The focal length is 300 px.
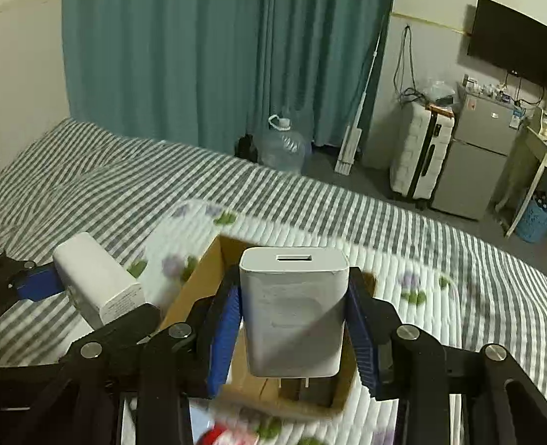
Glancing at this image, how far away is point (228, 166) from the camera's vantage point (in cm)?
69.4

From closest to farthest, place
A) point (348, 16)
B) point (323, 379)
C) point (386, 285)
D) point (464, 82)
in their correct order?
point (323, 379)
point (386, 285)
point (464, 82)
point (348, 16)

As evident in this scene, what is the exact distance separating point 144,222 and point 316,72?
6.339 ft

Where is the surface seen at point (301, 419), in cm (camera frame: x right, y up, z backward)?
(2.9, -24.5, -32.0)

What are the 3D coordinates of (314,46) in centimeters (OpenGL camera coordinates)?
(27.8, 124.1, -188.9)

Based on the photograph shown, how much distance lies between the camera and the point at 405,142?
161.3 cm

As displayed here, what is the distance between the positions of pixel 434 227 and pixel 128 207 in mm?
614

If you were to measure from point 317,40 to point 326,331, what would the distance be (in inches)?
87.18

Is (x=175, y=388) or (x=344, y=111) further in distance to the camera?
(x=344, y=111)

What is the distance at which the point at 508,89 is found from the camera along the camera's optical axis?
4.712 ft

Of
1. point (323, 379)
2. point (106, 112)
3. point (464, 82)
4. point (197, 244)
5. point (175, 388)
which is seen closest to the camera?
point (175, 388)

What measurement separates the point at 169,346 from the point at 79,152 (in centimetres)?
88.4

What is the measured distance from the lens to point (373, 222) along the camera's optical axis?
0.58 meters

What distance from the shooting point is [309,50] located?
1.93 metres

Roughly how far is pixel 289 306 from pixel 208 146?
6.093 ft

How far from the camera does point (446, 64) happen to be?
61.64 inches

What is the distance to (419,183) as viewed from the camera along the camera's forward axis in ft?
5.64

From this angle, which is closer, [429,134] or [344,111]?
[429,134]

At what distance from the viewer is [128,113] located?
3.891 feet

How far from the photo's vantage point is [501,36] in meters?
1.23

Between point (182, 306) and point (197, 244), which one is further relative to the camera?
point (197, 244)

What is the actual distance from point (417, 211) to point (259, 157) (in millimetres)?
1061

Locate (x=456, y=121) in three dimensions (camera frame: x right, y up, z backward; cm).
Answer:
(105.3, 56.4, -145.4)
